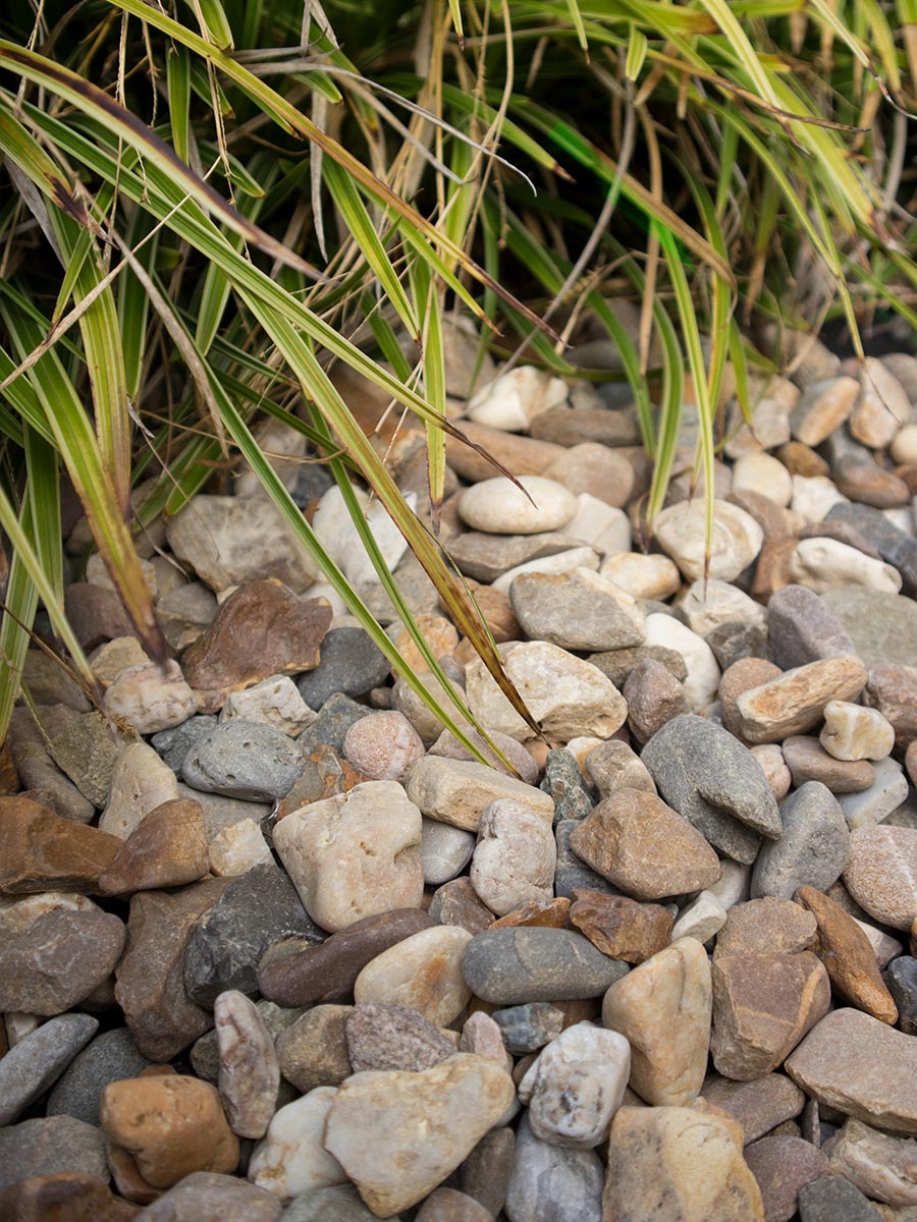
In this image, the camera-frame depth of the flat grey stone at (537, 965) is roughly 16.2 inches.
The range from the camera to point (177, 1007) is 16.3 inches.
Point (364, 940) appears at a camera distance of 16.5 inches.
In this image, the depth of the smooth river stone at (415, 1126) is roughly 14.8 inches.
